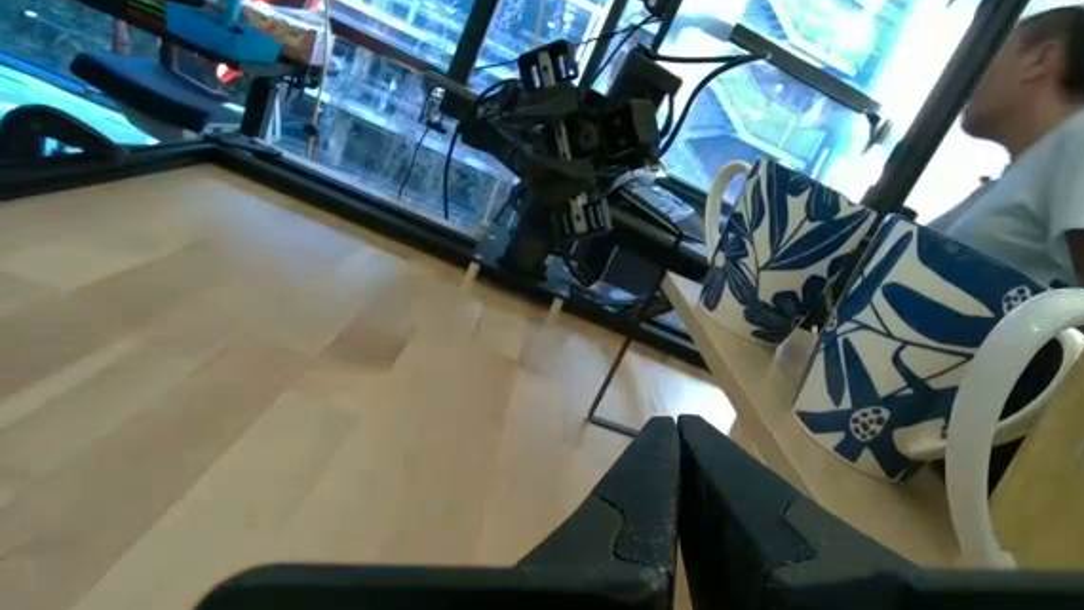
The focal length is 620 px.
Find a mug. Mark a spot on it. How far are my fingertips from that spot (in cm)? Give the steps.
Where the fingertips would meet: pixel (671, 438), depth ≈ 11.0 cm
Mug: pixel (932, 293), depth ≈ 25.6 cm
Ahead = object depth - fingertip depth = 25.6 - 11.0 = 14.6 cm
Right of the fingertips ≈ 12.3 cm
Down from the fingertips ≈ -3.5 cm
Straight-line distance = √(ahead² + right² + down²) = √(14.6² + 12.3² + (-3.5)²) = 19.4 cm
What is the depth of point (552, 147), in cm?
58.6
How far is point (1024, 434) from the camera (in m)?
0.217
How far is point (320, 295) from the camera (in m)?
0.525
